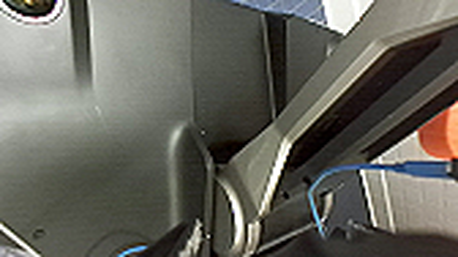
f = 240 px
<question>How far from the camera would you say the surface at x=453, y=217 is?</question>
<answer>42.9 inches.</answer>
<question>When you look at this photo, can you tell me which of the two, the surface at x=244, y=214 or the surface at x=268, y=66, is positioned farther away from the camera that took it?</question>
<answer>The surface at x=268, y=66.</answer>
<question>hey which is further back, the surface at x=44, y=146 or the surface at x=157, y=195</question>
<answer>The surface at x=157, y=195.</answer>
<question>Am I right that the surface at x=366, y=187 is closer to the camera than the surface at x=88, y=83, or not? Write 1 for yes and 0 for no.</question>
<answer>0</answer>
